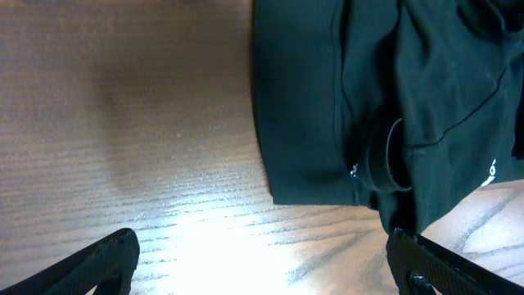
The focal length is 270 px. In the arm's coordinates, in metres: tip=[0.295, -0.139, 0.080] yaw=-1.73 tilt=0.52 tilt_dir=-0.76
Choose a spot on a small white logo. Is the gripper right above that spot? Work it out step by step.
Small white logo: at (486, 183)
Spot straight below the gripper: (221, 192)
Offset right in the picture ≈ 0.252 m
Offset up in the picture ≈ -0.003 m
Picture right, in the arm's axes = (cos(yaw), sin(yaw)) = (cos(-1.73), sin(-1.73)) = (-0.159, -0.987)
Picture up, in the arm's axes = (-sin(yaw), cos(yaw)) = (0.987, -0.159)
Move = offset right × picture right + offset up × picture up = 0.252 × (-0.159, -0.987) + (-0.003) × (0.987, -0.159) = (-0.043, -0.248) m
Target = tip + move = (0.295, -0.139) + (-0.043, -0.248) = (0.252, -0.387) m
Length of the move = √((-0.043)² + (-0.248)²) = 0.252 m
Lined up (within 0.02 m)? 0.252 ≥ 0.02, so no
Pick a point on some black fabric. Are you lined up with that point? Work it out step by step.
Black fabric: at (388, 76)
Spot straight below the gripper: (221, 192)
Offset right in the picture ≈ 0.126 m
Offset up in the picture ≈ 0.086 m
Picture right, in the arm's axes = (cos(yaw), sin(yaw)) = (cos(-1.73), sin(-1.73)) = (-0.159, -0.987)
Picture up, in the arm's axes = (-sin(yaw), cos(yaw)) = (0.987, -0.159)
Move = offset right × picture right + offset up × picture up = 0.126 × (-0.159, -0.987) + 0.086 × (0.987, -0.159) = (0.065, -0.138) m
Target = tip + move = (0.295, -0.139) + (0.065, -0.138) = (0.360, -0.277) m
Length of the move = √(0.065² + (-0.138)²) = 0.153 m
Lined up (within 0.02 m)? 0.153 ≥ 0.02, so no
